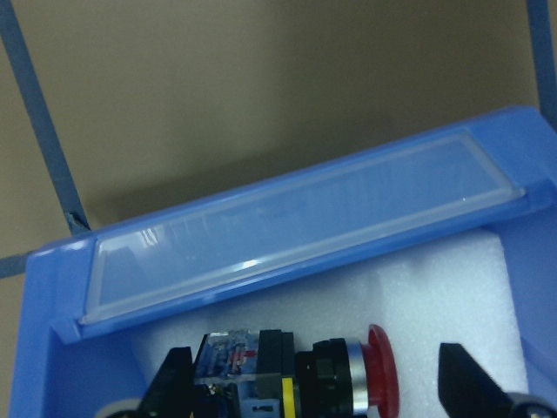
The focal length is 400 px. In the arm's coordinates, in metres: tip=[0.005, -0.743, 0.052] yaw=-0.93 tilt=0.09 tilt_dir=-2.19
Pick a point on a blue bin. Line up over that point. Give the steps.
Blue bin: at (482, 171)
Going straight down, the gripper lands at: (312, 355)
Gap right in the image: about 0.057 m
Gap up in the image: about 0.073 m
Image right, in the arm's axes = (cos(yaw), sin(yaw)) = (cos(-0.93), sin(-0.93)) = (0.598, -0.802)
Image up, in the arm's axes = (-sin(yaw), cos(yaw)) = (0.802, 0.598)
Move = gap right * image right + gap up * image up = 0.057 * (0.598, -0.802) + 0.073 * (0.802, 0.598) = (0.093, -0.002) m
Target = tip + move = (0.005, -0.743) + (0.093, -0.002) = (0.098, -0.745) m
Distance to move = sqrt(0.093^2 + (-0.002)^2) = 0.093 m
Lined up already (within 0.02 m)? 0.093 >= 0.02, so no
